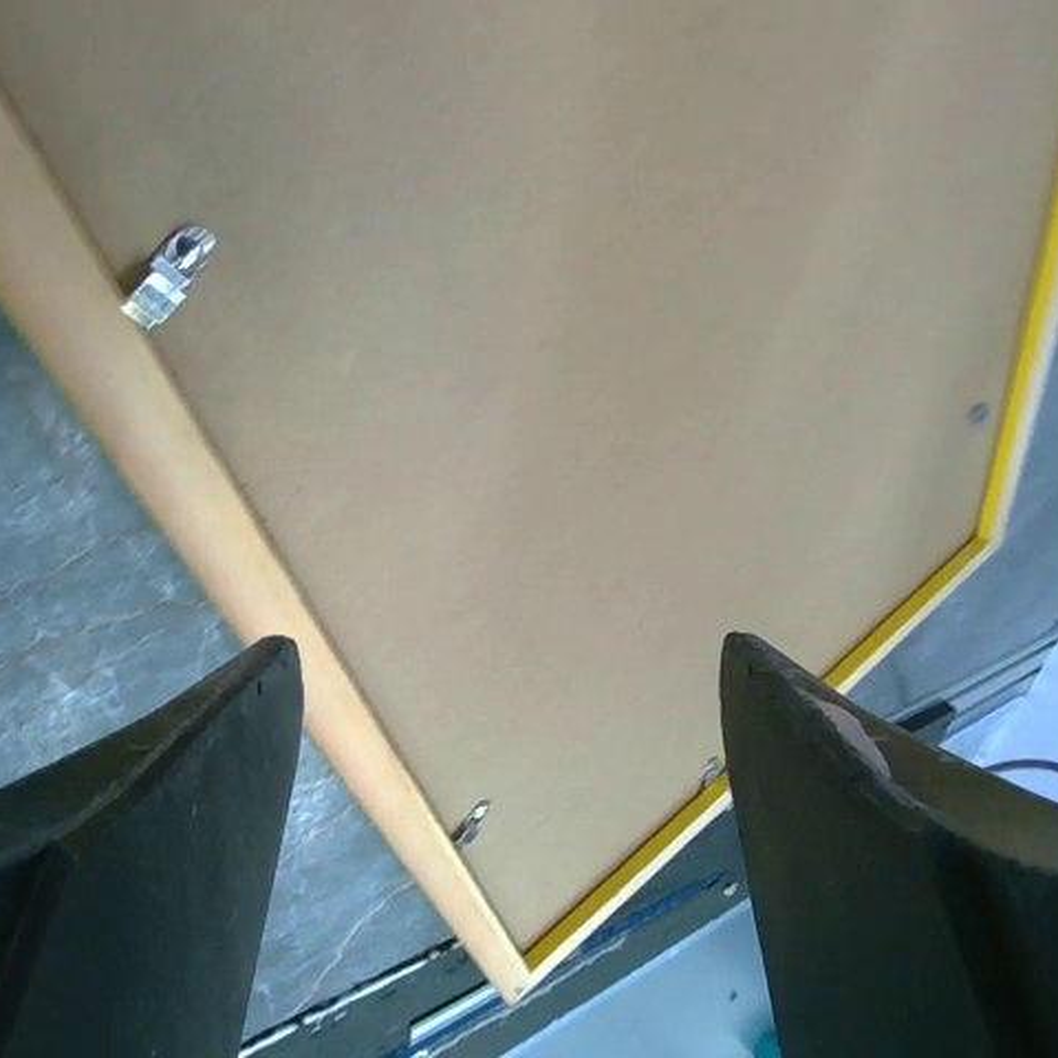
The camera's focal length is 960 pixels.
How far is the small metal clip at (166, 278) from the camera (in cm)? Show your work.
Physical size ~ 2.0 cm
Opposite edges: (139, 322), (199, 228)
Size in the image = sqrt((199 - 139)**2 + (322 - 228)**2) = 112 px
Depth = focal length * physical size / size in the image = 960 * 2.0 / 112 = 17.1 cm
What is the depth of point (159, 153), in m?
0.157
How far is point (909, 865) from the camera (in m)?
0.076
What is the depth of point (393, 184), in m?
0.185
